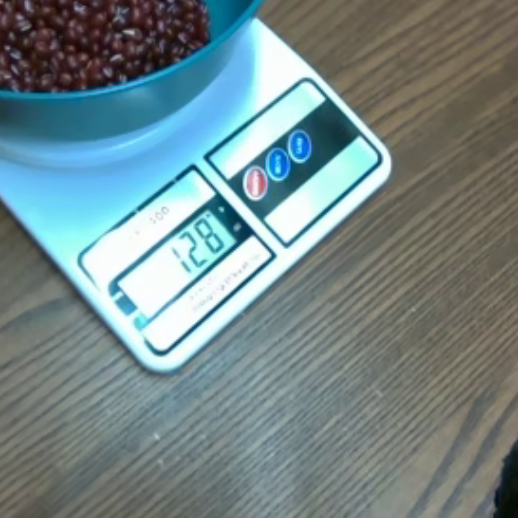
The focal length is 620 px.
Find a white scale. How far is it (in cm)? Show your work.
Pixel: (177, 209)
Edges: (38, 241), (275, 37)
Span in the image = sqrt((275 - 38)^2 + (241 - 37)^2) = 313 px
Actual span: about 14.9 cm
Distance from the camera = focal length * actual span / span in the image = 620 * 14.9 / 313 = 29.5 cm
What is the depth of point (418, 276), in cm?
28.9
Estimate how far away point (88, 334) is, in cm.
27.0
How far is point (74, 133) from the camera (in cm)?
23.0
